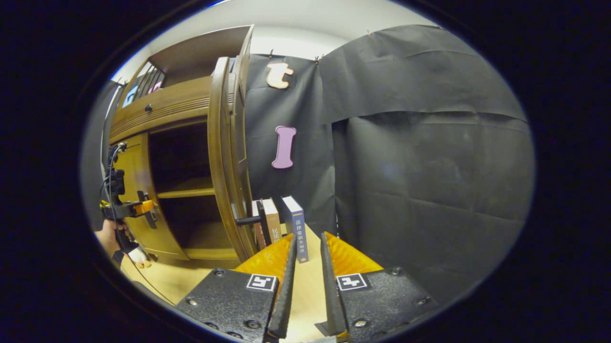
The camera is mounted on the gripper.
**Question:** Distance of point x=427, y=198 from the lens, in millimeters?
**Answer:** 426 mm.

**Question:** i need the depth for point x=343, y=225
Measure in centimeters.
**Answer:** 106.5 cm.

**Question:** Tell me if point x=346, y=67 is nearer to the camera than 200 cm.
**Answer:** Yes.

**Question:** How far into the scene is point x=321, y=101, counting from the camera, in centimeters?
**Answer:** 108.7 cm.

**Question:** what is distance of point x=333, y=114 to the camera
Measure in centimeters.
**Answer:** 92.3 cm.

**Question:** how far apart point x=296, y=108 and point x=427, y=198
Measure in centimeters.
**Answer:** 101.9 cm.

